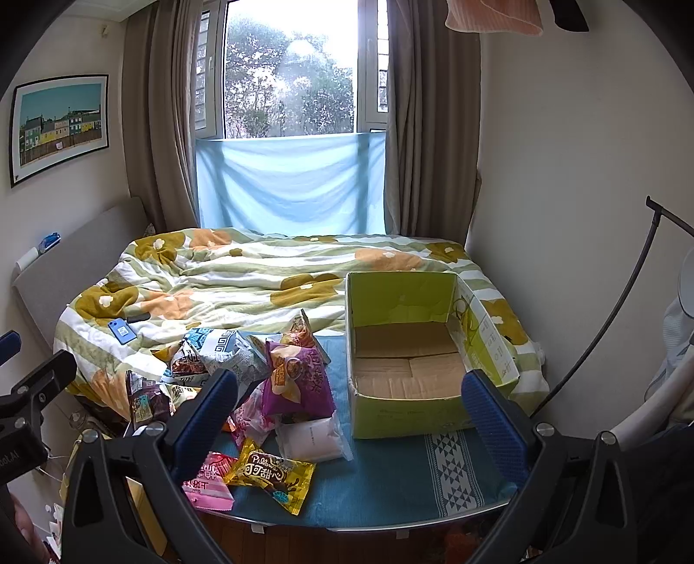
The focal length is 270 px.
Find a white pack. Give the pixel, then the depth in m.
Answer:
[312,438], 0.334 m

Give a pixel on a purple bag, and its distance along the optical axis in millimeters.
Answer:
(299,382), 377 millimeters

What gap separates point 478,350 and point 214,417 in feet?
1.442

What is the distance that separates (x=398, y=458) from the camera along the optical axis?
332 mm

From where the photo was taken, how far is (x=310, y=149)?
54.15 inches

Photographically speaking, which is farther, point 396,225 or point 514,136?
point 396,225

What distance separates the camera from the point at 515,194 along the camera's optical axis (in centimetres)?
95.4

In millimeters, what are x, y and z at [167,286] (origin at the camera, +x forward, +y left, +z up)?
(1008, 824, 43)

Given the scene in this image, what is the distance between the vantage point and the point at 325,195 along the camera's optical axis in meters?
1.530

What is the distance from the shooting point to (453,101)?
1.064 metres

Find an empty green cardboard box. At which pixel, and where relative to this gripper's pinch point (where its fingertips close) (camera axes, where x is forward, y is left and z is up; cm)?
(407, 347), offset (39.1, -11.7, -6.6)

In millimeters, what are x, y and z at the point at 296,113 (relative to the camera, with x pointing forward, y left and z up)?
(1265, 301, 1060)

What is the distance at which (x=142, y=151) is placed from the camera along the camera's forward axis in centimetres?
104.6

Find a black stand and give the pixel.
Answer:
(607, 321)

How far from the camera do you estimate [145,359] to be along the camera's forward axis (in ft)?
2.248

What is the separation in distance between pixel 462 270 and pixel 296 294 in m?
0.709

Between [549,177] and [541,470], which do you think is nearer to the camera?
[541,470]

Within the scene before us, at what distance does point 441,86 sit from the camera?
3.397ft

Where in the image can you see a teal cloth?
(390, 485)

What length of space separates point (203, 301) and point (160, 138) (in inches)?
40.88

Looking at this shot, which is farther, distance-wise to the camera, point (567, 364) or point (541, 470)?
point (567, 364)

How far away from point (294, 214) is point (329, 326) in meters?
1.006
